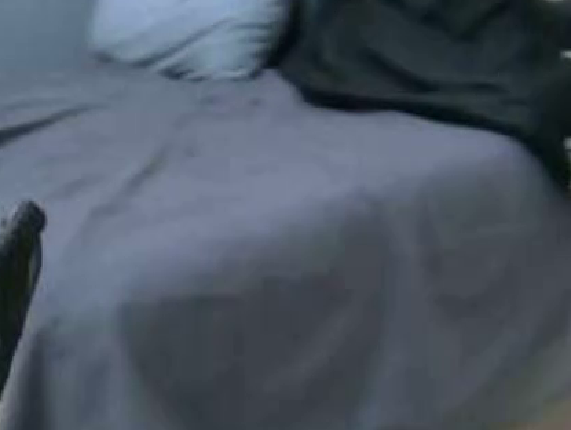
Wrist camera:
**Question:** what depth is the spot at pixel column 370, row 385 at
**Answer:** ~60.8 cm.

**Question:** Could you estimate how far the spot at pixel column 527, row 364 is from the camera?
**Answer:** ~76.8 cm.

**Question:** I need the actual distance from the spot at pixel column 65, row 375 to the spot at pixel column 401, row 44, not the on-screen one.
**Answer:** ~58.3 cm.

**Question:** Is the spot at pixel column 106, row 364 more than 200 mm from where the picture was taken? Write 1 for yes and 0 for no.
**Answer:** 1

